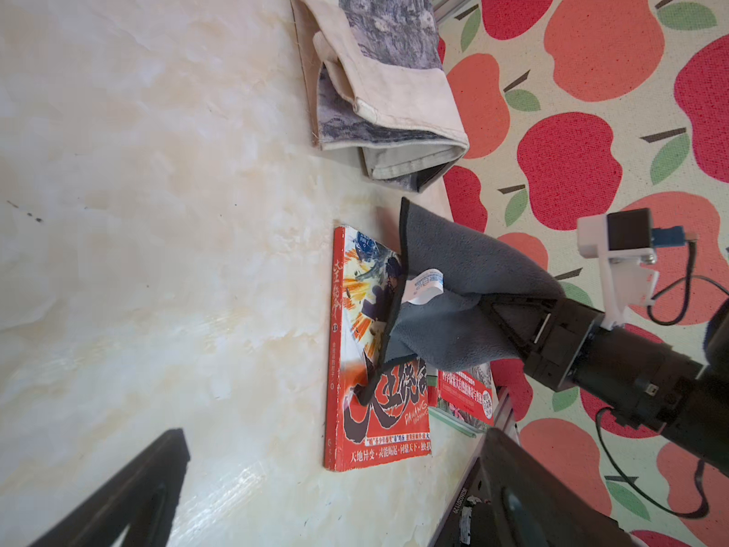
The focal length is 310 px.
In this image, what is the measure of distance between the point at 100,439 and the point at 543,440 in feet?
2.388

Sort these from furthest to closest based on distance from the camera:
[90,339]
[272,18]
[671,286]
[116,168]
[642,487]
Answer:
[642,487] > [671,286] > [272,18] > [116,168] > [90,339]

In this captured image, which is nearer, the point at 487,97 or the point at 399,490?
the point at 399,490

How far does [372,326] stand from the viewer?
309 mm

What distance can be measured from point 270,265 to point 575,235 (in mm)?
548

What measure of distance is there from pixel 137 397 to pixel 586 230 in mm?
361

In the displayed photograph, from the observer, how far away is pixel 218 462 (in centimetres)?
18.1

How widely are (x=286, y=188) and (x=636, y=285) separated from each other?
300 millimetres

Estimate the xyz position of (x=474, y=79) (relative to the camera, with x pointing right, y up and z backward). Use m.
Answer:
(0.215, 0.361, -0.625)

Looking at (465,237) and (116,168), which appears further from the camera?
(465,237)

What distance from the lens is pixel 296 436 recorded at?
0.756 ft

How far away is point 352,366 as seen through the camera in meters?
0.275

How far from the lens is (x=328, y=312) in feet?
0.934

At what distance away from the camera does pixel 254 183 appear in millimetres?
243

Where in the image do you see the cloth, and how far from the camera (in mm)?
[461,294], 342 mm

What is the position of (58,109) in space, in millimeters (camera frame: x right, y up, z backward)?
(-165, 83, -147)

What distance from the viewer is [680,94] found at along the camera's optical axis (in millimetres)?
480

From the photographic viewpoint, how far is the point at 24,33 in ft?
0.462
